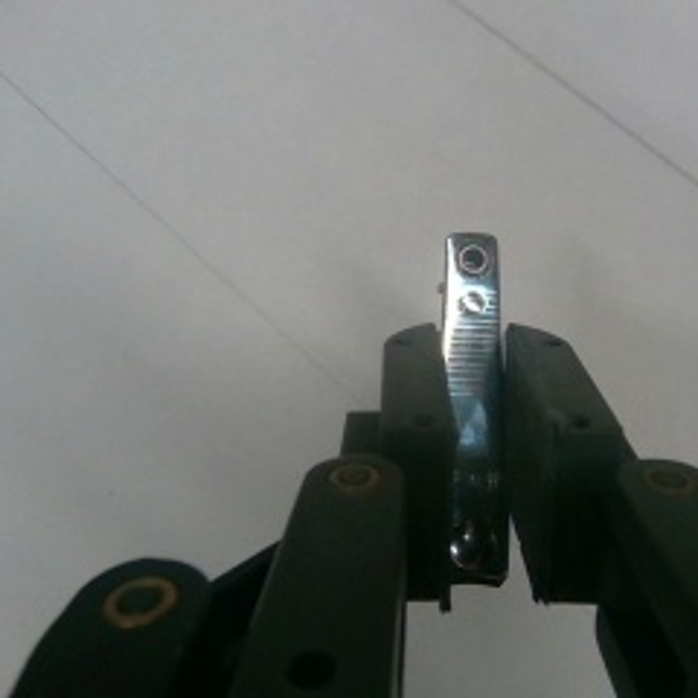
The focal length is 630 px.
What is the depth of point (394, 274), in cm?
15.4
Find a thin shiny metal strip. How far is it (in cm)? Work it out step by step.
Position in the image: (472, 289)
Edge pixels: (468, 233), (479, 579)
Span in the image = sqrt((479 - 468)^2 + (579 - 233)^2) = 346 px
Physical span: about 5.0 cm
Distance from the camera = focal length * physical span / span in the image = 630 * 5.0 / 346 = 9.1 cm
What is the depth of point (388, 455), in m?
0.08
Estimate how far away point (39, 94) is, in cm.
16.8
